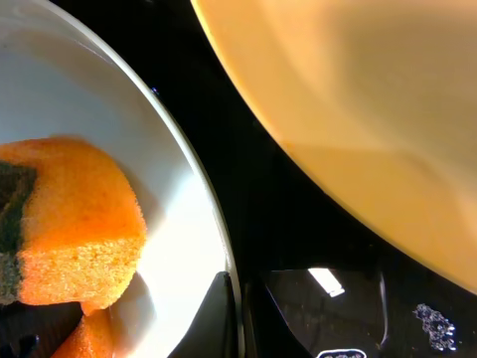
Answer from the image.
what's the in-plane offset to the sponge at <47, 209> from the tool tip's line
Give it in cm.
Left 4.6 centimetres, then up 3.0 centimetres.
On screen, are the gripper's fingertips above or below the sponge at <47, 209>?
Below.
